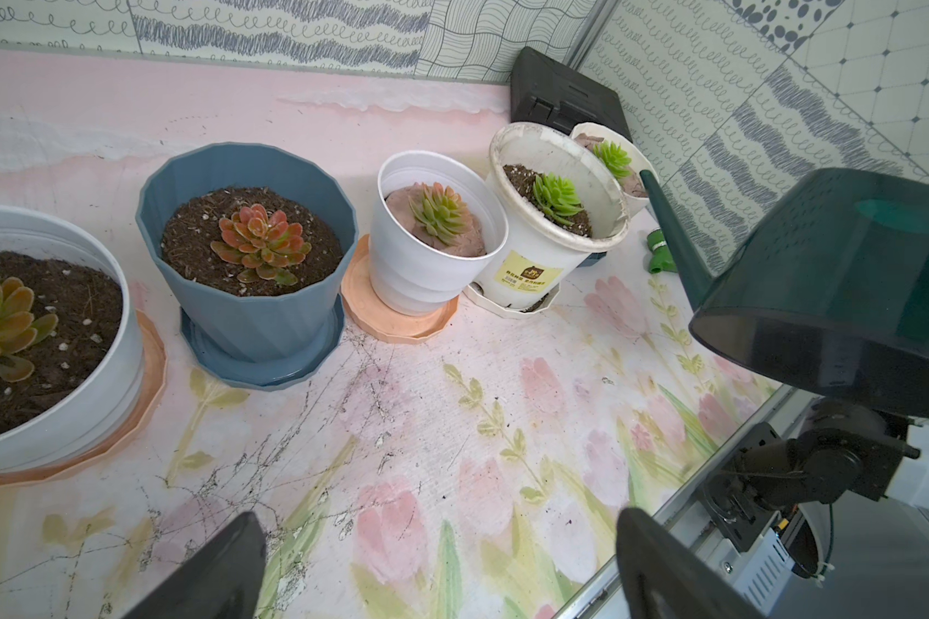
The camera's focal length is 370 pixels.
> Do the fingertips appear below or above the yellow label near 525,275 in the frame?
below
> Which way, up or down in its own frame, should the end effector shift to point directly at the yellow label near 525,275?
down
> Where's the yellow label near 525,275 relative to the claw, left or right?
right
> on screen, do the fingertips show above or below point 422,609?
above
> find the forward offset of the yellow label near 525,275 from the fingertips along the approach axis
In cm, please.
32.2 cm
